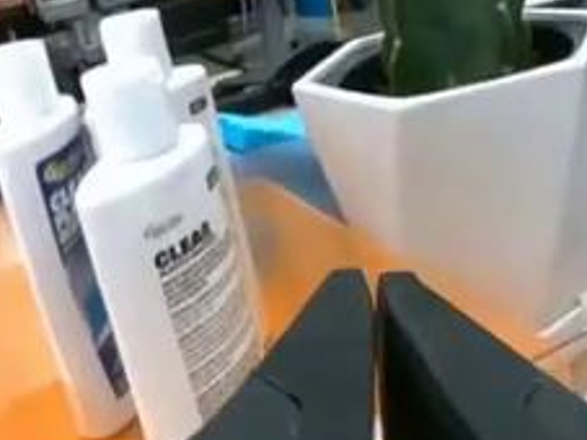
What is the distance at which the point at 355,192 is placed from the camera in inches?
15.08

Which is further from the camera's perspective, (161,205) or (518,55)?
(518,55)

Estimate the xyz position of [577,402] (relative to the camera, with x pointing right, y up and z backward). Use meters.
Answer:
(0.024, -0.015, -0.071)

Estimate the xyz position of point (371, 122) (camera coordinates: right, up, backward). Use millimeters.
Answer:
(31, 39, -336)

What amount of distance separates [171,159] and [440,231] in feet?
0.42

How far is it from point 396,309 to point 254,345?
24.0cm

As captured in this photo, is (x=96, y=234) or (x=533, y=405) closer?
(x=533, y=405)

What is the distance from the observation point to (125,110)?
0.27 metres

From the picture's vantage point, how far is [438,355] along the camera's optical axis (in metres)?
0.08

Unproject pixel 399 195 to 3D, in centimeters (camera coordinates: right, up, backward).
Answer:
(4.3, 1.1, -34.4)

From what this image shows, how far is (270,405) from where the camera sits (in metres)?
0.07

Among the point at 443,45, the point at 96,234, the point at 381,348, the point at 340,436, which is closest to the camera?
the point at 340,436

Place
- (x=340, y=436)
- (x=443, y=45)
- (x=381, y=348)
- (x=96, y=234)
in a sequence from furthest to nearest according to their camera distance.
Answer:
(x=443, y=45) > (x=96, y=234) > (x=381, y=348) > (x=340, y=436)

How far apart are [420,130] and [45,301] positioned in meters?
0.18

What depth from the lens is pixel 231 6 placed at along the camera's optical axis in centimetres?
399.0

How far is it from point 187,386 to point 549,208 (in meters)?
0.16

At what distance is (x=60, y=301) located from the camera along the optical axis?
1.195ft

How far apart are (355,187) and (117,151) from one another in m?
0.14

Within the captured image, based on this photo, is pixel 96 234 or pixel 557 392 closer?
pixel 557 392

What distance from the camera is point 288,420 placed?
0.07 metres

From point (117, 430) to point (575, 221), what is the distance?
0.740 feet

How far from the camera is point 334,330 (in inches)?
3.35

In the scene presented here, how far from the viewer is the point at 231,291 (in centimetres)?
30.6
